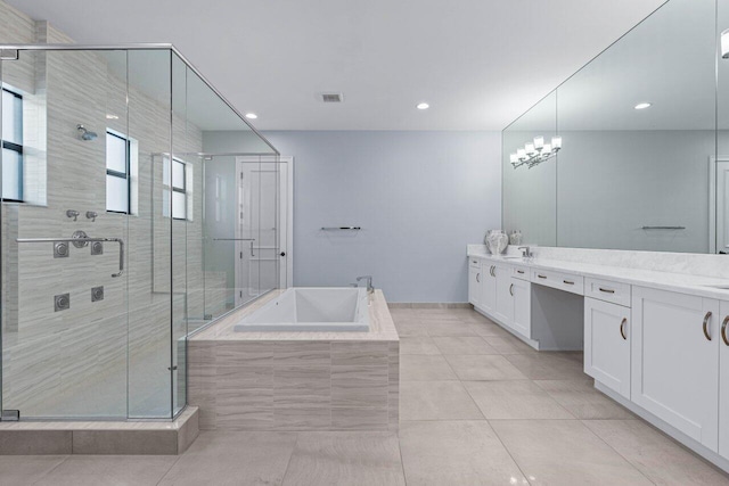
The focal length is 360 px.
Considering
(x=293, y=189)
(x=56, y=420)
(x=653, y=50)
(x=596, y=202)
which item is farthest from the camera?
(x=293, y=189)

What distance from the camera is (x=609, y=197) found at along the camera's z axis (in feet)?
9.77

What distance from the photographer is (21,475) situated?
1.55 metres

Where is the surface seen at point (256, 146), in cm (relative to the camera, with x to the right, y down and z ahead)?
(-98, -88, 328)

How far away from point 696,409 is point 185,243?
264cm

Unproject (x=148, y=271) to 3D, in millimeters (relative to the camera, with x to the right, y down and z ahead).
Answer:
(-1116, 147, 1864)

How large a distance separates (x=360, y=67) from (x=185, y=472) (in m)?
3.19

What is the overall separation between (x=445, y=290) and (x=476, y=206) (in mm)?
1279

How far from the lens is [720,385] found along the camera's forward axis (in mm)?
1505

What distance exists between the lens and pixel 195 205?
7.22 ft

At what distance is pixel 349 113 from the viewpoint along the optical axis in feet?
14.6

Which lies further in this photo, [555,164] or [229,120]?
[555,164]

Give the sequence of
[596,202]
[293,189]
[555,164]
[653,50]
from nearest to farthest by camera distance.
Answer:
[653,50]
[596,202]
[555,164]
[293,189]

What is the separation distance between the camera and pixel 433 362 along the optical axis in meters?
3.01

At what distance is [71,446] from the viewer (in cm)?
169

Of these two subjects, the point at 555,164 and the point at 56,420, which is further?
the point at 555,164

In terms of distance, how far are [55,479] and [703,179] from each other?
3.72 m

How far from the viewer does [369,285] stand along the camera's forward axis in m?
3.47

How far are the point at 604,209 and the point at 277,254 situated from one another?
3.04 m

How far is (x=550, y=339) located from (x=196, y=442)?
9.84ft

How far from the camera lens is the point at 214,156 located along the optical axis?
237cm

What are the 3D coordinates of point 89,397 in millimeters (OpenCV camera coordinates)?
(-1391, 783, 1824)

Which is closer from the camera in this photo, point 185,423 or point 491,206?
point 185,423
